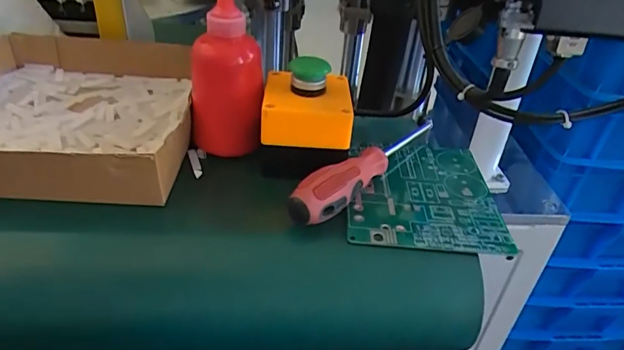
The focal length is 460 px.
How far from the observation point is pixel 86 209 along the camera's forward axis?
0.337 meters

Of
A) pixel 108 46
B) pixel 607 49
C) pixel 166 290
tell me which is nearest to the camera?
pixel 166 290

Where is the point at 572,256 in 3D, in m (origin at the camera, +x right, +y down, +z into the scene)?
(0.467, 0.146, 0.820)

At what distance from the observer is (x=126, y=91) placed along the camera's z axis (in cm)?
49.9

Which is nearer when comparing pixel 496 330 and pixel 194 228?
pixel 194 228

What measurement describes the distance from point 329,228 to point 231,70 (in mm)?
160

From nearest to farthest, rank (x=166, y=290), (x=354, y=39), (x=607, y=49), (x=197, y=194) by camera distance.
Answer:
(x=166, y=290), (x=197, y=194), (x=607, y=49), (x=354, y=39)

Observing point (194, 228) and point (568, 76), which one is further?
point (568, 76)

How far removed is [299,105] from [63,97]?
27.2cm

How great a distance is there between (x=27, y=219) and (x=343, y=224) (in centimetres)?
22.9

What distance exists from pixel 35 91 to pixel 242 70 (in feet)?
0.798

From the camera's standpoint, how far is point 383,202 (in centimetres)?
36.5

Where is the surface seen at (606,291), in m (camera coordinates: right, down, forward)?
(0.570, 0.226, 0.882)

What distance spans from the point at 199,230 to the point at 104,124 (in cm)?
16.1

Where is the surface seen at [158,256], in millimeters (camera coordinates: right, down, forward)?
(-111, 59, 330)

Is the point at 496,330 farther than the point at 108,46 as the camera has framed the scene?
Yes

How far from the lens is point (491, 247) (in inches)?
12.93

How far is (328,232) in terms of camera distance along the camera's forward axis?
12.99 inches

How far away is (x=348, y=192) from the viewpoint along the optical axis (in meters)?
0.338

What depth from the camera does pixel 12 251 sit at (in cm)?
31.9

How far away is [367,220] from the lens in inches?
13.55

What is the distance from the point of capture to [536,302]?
2.881 feet

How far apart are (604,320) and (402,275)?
85.2cm
